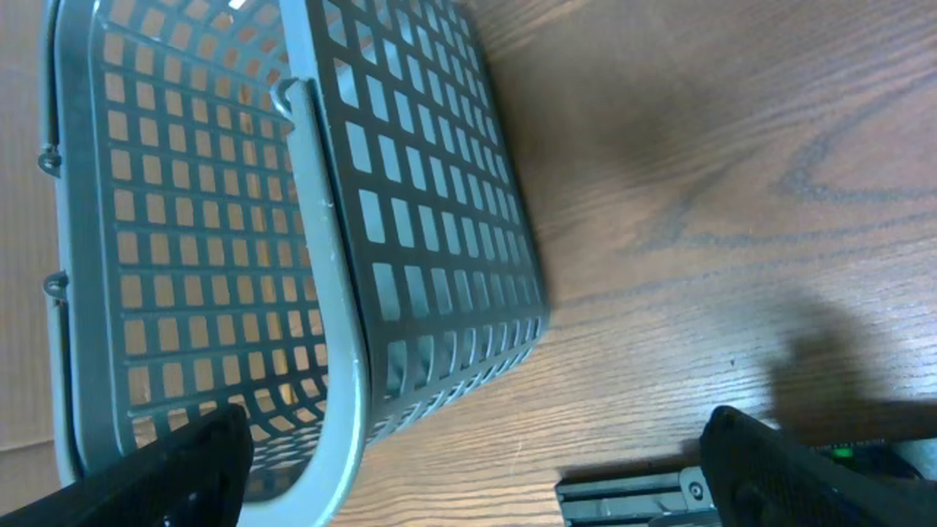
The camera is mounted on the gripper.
To center the gripper's aim on the basket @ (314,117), which vertical direction in the camera picture? Answer in a sentence. Nudge it up.
Could you work out how far sideways the hand has to go to line up with the basket in cm? Tell me briefly. About 6.1 cm left, I think.
How far is the basket in front of your fingers, counting only the gripper's forward direction in cm? Tell me briefly. Around 12.2 cm forward.
